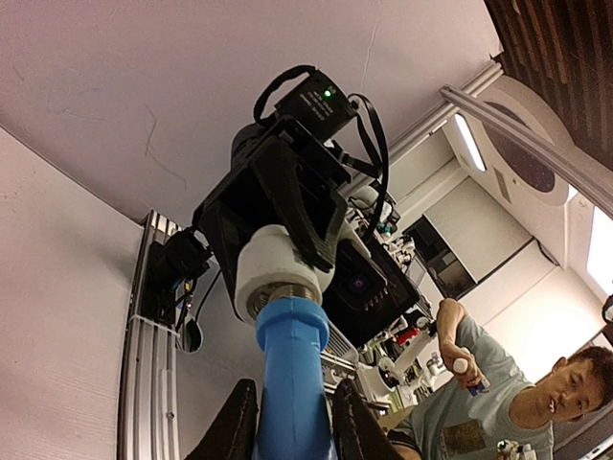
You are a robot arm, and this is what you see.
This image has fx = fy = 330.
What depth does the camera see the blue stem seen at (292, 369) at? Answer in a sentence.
The camera is separated from the blue stem seen at (292, 369) by 0.084 metres.
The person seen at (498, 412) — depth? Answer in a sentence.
The person seen at (498, 412) lies at roughly 0.725 metres from the camera.
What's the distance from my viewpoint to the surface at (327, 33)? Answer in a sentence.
The camera sees the surface at (327, 33) at a depth of 0.560 metres.
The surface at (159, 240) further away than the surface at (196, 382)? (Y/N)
Y
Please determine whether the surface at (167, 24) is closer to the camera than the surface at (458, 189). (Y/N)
Y
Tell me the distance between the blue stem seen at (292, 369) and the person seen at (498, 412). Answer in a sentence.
The distance separating the blue stem seen at (292, 369) and the person seen at (498, 412) is roughly 1.011 metres.
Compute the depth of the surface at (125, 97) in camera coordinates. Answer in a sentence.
The depth of the surface at (125, 97) is 0.549 metres.
